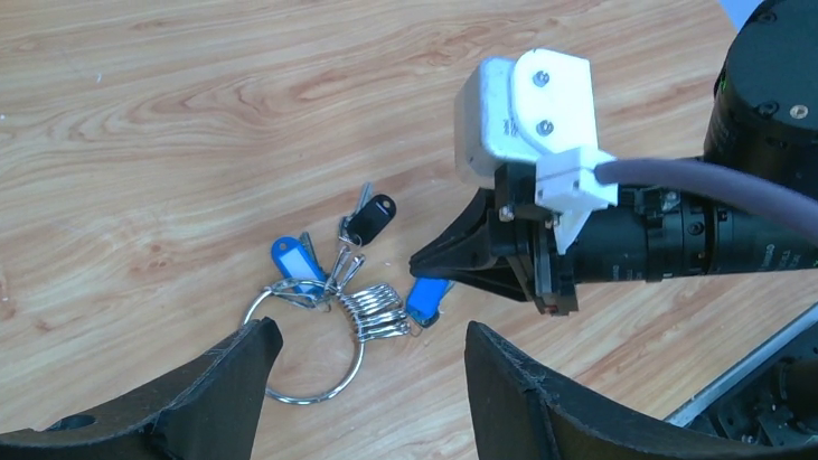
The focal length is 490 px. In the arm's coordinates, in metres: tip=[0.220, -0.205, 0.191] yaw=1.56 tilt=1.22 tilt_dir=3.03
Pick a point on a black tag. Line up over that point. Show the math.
Black tag: pixel (366, 224)
Where the gripper would land: (290, 382)
Gap right in the image ≈ 0.049 m
Gap up in the image ≈ 0.115 m
Image right, in the arm's axes = (cos(yaw), sin(yaw)) = (cos(1.56), sin(1.56)) = (0.011, 1.000)
Image up, in the arm's axes = (-sin(yaw), cos(yaw)) = (-1.000, 0.011)
Move = gap right × image right + gap up × image up = 0.049 × (0.011, 1.000) + 0.115 × (-1.000, 0.011) = (-0.114, 0.050) m
Target = tip + move = (0.220, -0.205) + (-0.114, 0.050) = (0.106, -0.155) m
Length of the move = √((-0.114)² + 0.050²) = 0.124 m
Lined up before moving (within 0.02 m)? 0.124 ≥ 0.02, so no
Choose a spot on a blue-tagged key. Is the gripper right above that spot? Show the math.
Blue-tagged key: pixel (422, 290)
Where the gripper would land: (290, 382)
Gap right in the image ≈ 0.092 m
Gap up in the image ≈ 0.068 m
Image right, in the arm's axes = (cos(yaw), sin(yaw)) = (cos(1.56), sin(1.56)) = (0.011, 1.000)
Image up, in the arm's axes = (-sin(yaw), cos(yaw)) = (-1.000, 0.011)
Move = gap right × image right + gap up × image up = 0.092 × (0.011, 1.000) + 0.068 × (-1.000, 0.011) = (-0.067, 0.093) m
Target = tip + move = (0.220, -0.205) + (-0.067, 0.093) = (0.153, -0.112) m
Length of the move = √((-0.067)² + 0.093²) = 0.115 m
Lined up (within 0.02 m)? 0.115 ≥ 0.02, so no
